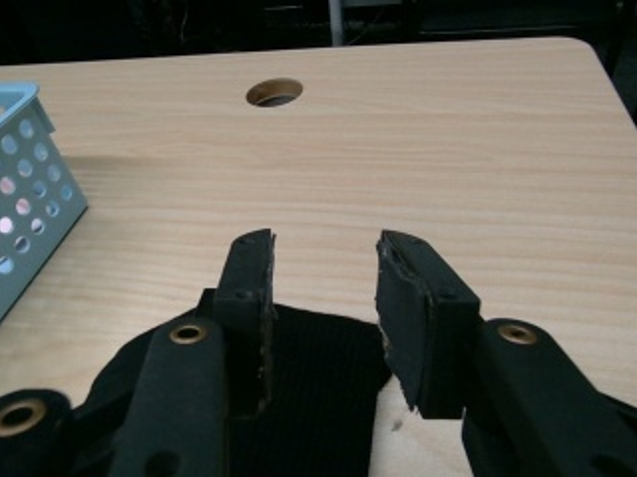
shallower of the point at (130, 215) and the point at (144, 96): The point at (130, 215)
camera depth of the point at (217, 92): 38.1 centimetres
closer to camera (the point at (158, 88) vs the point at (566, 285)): The point at (566, 285)
